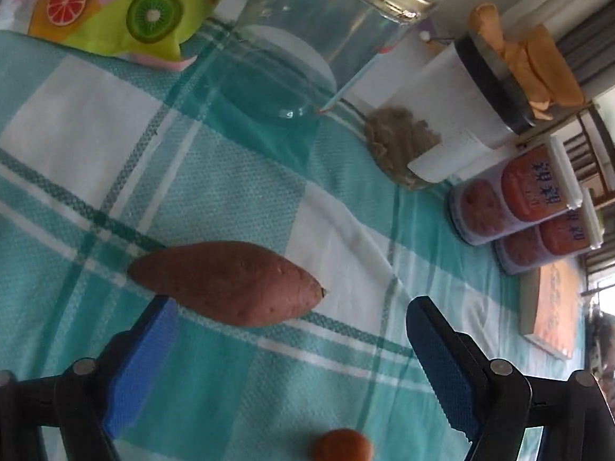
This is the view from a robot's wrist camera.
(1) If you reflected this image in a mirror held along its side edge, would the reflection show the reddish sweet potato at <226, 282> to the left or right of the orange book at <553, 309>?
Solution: right
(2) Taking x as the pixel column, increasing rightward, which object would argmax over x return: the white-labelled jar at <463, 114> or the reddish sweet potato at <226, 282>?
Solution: the white-labelled jar
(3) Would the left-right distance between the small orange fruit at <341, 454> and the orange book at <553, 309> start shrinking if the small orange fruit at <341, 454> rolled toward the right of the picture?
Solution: yes
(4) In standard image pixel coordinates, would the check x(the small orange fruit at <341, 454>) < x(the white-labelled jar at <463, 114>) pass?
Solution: yes
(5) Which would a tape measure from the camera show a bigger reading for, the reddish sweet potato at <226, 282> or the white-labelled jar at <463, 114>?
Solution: the white-labelled jar
